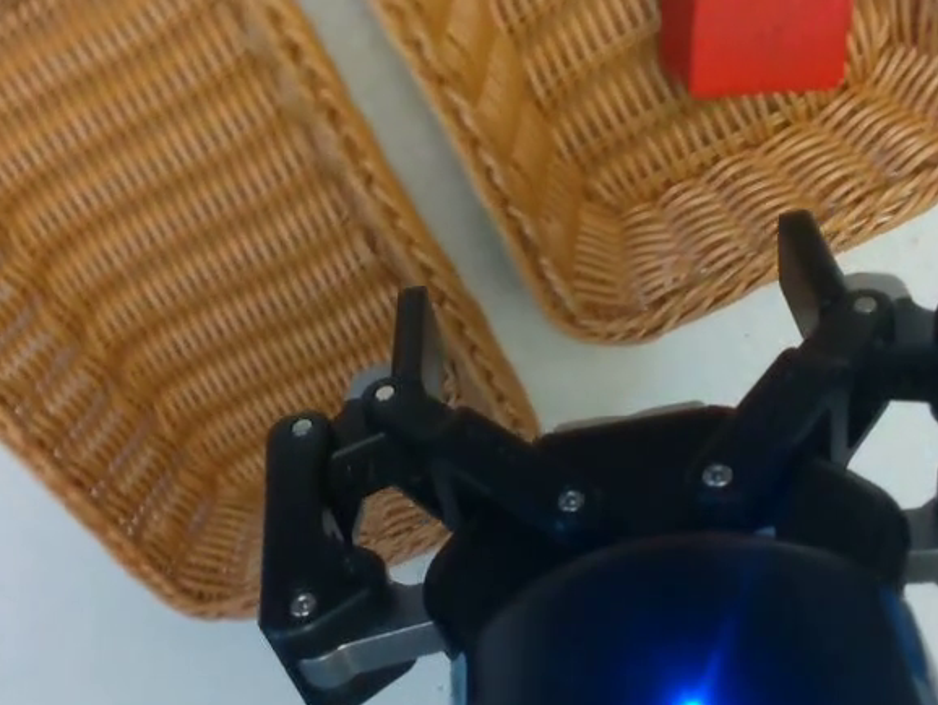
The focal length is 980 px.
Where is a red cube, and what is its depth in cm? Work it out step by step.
Location: (757, 43)
Opposite edges: (659, 49), (846, 49)
Span in pixels = 846 − 659 = 187 px
Actual span ≈ 6.6 cm
Distance from the camera = focal length × actual span / span in pixels = 980 × 6.6 / 187 = 34.6 cm
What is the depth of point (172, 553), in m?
0.46
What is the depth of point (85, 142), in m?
0.39
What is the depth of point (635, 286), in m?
0.39
